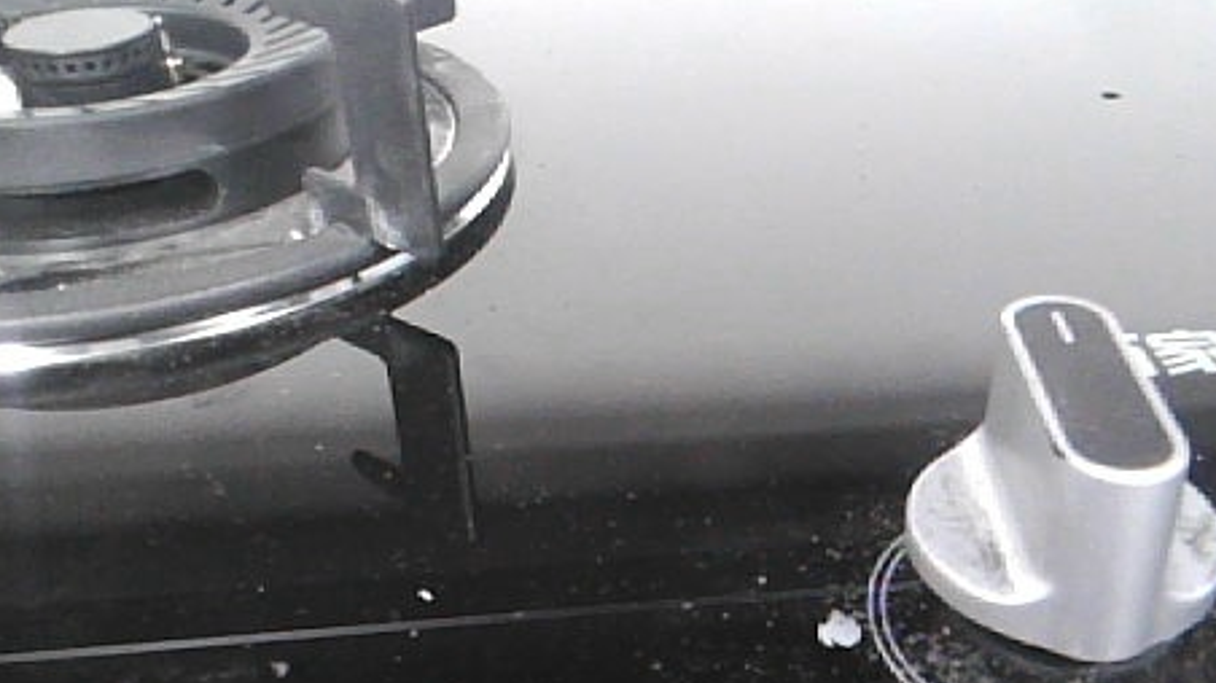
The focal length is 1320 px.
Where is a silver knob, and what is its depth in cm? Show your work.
Pixel: (1061, 525)
Edge pixels: (1014, 638), (1147, 380)
Apparent span = √((1147 - 1014)² + (638 - 380)²) = 290 px
True span ≈ 3.6 cm
Depth = focal length × true span / apparent span = 1320 × 3.6 / 290 = 16.4 cm
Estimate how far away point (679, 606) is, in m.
0.191
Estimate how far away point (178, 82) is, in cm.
30.5
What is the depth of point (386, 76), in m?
0.236
